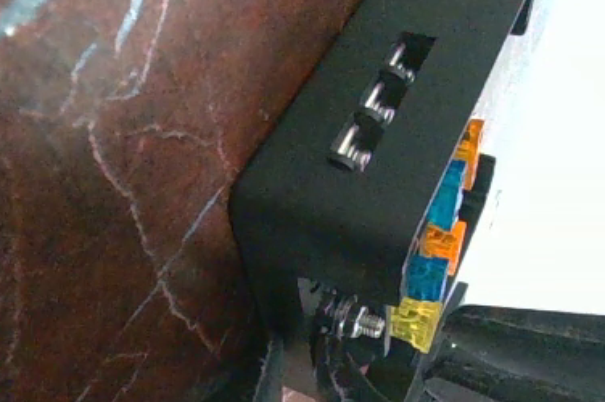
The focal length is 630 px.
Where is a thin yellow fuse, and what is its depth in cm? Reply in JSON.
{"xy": [417, 319], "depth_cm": 15.1}
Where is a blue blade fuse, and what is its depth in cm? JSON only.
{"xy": [443, 214], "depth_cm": 13.6}
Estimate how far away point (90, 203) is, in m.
0.076
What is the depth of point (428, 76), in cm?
11.6
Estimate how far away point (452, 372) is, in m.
0.145
